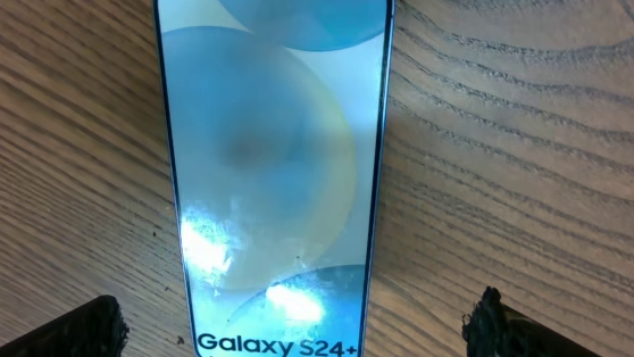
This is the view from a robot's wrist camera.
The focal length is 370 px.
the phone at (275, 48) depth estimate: 11.7 cm.
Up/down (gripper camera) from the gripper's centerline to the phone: Up.
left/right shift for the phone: Left 0.8 cm.
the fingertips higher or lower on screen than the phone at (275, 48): Lower.
